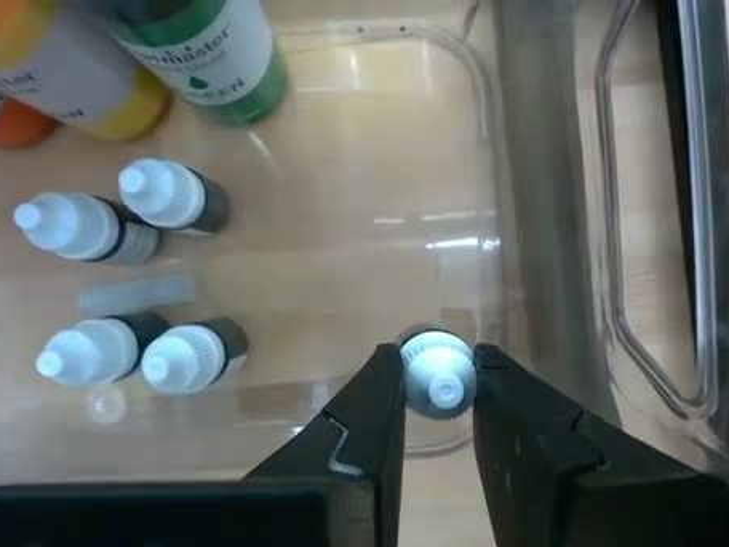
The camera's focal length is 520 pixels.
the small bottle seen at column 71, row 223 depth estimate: 134mm
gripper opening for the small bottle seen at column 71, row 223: 18mm
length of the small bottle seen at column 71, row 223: 44mm
